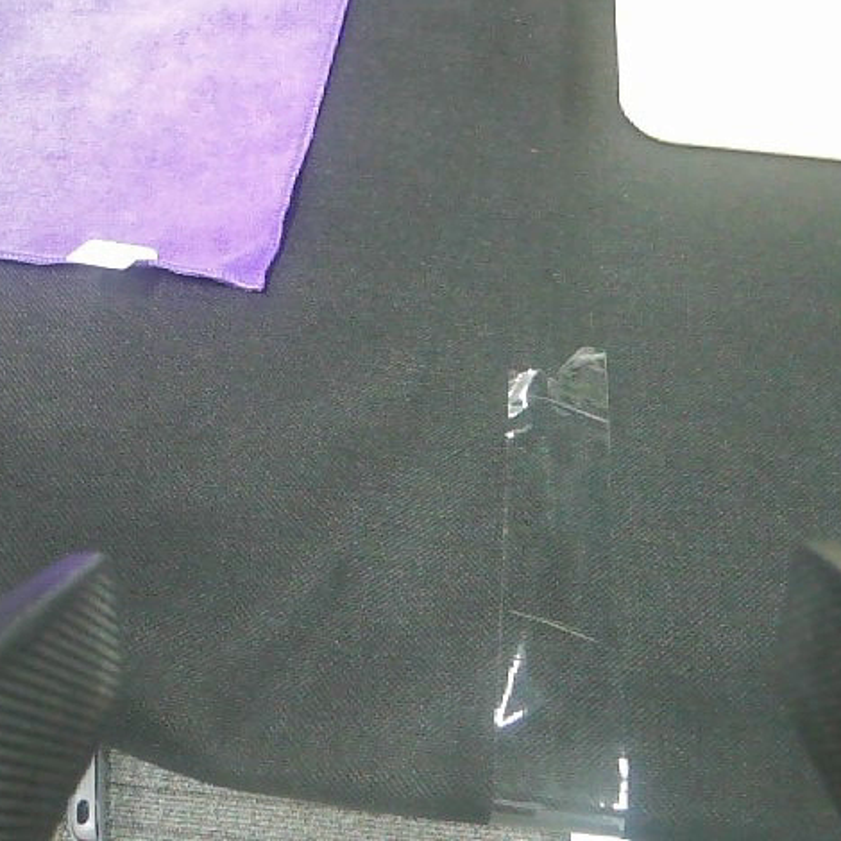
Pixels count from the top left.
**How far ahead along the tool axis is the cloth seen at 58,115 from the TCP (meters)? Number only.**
0.390

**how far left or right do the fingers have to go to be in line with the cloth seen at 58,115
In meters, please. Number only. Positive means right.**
-0.193

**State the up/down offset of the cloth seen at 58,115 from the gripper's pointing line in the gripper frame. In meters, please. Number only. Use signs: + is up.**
0.034

